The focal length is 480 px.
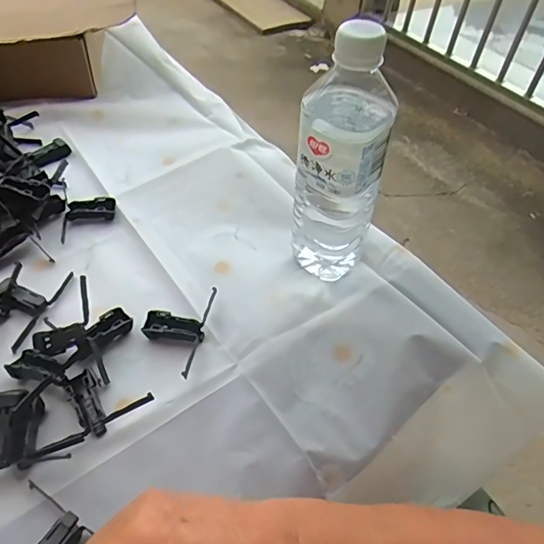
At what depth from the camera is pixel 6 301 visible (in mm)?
397

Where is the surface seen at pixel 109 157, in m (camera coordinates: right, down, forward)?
(-0.185, -0.130, 0.545)

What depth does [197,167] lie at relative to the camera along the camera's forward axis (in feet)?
1.731

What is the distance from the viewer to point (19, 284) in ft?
1.355

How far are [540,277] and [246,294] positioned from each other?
101.3 centimetres

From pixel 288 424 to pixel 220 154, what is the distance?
0.313 metres

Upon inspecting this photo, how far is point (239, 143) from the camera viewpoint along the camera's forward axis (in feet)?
1.792

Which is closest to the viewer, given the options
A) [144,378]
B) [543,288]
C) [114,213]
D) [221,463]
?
[221,463]

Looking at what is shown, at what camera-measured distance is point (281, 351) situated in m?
0.380

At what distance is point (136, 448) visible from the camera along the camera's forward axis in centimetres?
33.2

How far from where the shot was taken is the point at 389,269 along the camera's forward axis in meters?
0.446

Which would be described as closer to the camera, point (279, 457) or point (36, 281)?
point (279, 457)

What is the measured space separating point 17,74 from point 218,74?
1.552 metres

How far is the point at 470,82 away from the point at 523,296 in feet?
3.114

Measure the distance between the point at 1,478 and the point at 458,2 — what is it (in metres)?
1.950

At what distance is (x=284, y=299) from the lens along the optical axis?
41.8cm

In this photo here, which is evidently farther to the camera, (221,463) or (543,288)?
(543,288)

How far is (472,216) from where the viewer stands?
4.618 feet

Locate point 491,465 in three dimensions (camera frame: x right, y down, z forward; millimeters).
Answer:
(166, 147, 363)

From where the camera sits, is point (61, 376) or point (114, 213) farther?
point (114, 213)

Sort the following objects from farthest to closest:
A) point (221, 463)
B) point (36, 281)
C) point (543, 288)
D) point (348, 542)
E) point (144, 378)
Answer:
1. point (543, 288)
2. point (36, 281)
3. point (144, 378)
4. point (221, 463)
5. point (348, 542)

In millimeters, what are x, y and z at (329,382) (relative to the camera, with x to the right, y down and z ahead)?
(44, 85, 368)

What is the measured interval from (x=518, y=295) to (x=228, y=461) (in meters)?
1.043
